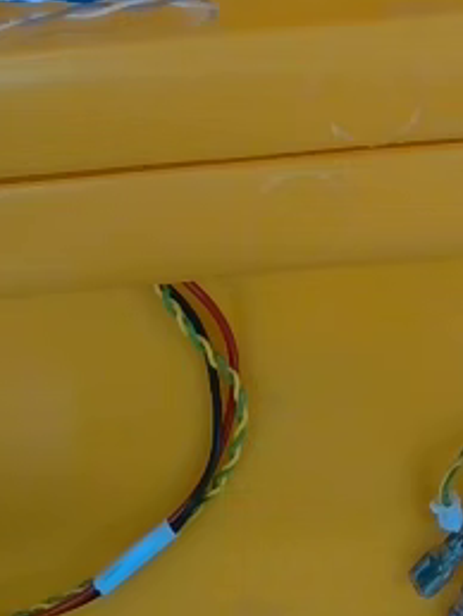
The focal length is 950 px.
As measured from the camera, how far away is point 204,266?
12.2cm

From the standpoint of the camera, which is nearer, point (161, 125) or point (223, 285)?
point (161, 125)

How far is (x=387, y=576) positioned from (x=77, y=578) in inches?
2.82

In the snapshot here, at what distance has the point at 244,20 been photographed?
122 millimetres

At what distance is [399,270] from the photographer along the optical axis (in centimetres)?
18.7

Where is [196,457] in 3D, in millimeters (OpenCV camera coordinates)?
(-7, 33, 206)

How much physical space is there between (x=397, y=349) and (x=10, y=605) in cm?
11.0

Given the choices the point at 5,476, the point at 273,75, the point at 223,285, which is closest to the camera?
the point at 273,75

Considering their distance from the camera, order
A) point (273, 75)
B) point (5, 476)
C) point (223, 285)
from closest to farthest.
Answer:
point (273, 75), point (223, 285), point (5, 476)

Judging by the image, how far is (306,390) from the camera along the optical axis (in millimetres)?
198

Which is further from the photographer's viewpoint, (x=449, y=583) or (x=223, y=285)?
(x=449, y=583)

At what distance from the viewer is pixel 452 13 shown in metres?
0.110

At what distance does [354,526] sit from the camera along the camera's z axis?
0.209m

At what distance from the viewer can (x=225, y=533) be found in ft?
0.698

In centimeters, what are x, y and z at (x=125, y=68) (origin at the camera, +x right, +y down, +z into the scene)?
(-1.3, -2.9, 11.5)

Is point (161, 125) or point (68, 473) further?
point (68, 473)

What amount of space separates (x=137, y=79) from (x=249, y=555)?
0.428 ft

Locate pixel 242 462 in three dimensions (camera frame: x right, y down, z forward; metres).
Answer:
(0.003, 0.034, 0.205)

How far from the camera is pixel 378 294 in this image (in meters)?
0.189

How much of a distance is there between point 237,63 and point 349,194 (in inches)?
0.82

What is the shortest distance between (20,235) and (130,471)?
97 mm

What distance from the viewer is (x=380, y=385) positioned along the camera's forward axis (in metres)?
0.196
